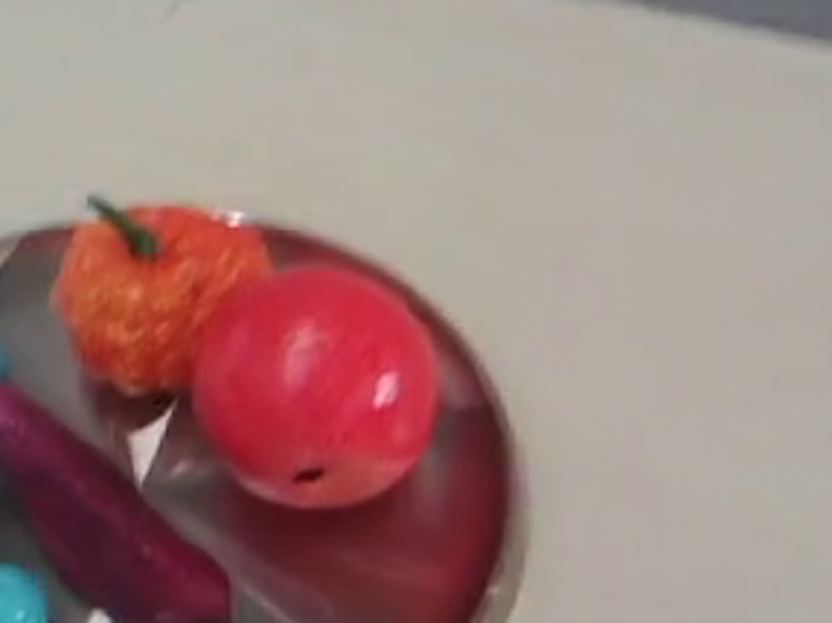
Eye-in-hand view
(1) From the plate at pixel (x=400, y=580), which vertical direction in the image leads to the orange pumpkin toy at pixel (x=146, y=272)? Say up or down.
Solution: up
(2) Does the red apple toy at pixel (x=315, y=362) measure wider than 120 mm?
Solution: No
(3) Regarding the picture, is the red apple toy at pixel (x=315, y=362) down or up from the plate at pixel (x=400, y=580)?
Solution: up
